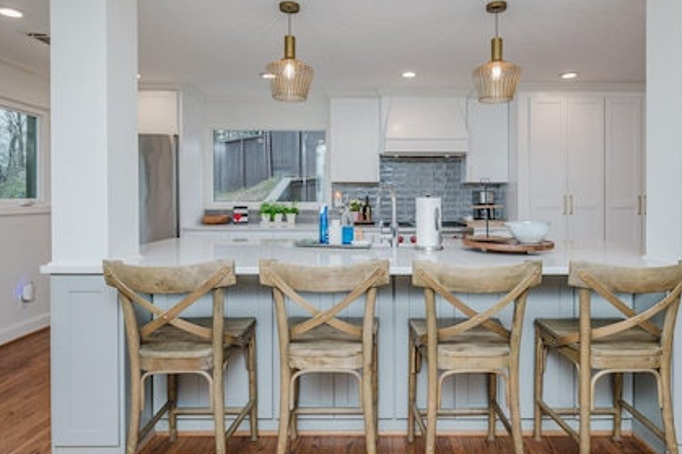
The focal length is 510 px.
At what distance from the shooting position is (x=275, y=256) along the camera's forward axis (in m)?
2.59

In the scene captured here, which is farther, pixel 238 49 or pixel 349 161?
pixel 349 161

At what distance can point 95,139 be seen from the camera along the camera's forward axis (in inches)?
91.9

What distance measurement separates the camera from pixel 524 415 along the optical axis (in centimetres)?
253

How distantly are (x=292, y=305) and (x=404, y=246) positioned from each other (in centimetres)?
85

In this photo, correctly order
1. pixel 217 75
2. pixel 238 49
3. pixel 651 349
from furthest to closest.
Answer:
pixel 217 75 → pixel 238 49 → pixel 651 349

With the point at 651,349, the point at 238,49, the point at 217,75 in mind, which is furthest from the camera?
the point at 217,75

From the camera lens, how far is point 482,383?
2.54 m

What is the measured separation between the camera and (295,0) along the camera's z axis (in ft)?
9.62

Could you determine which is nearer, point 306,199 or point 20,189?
point 20,189

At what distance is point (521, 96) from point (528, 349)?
10.3ft

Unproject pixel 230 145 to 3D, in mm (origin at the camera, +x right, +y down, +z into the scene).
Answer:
(-1230, -919, 5837)

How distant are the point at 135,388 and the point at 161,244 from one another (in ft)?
4.44

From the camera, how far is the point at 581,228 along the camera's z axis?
16.0 ft

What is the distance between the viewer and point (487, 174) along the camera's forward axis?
5201 millimetres

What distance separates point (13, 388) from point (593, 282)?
137 inches

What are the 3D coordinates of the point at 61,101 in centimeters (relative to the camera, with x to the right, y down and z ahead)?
(-122, -55, 233)

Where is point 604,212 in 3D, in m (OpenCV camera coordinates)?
(2.60, -0.15, 4.85)

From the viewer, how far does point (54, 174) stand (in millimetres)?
2345

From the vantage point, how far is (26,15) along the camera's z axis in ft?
10.7

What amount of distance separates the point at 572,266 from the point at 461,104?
11.8 ft

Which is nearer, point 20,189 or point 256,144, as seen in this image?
point 20,189

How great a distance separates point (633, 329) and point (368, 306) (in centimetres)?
118
